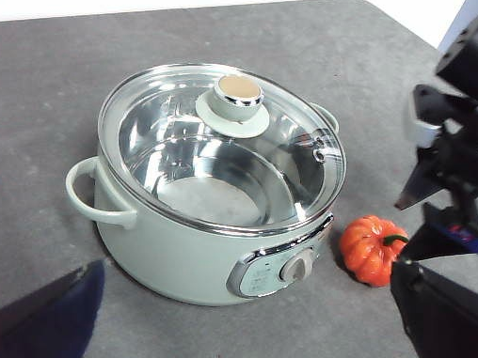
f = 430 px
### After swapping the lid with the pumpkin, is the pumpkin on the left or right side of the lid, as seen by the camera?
left

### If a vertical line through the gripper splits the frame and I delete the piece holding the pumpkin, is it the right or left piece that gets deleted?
right

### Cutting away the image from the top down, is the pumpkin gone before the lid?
no

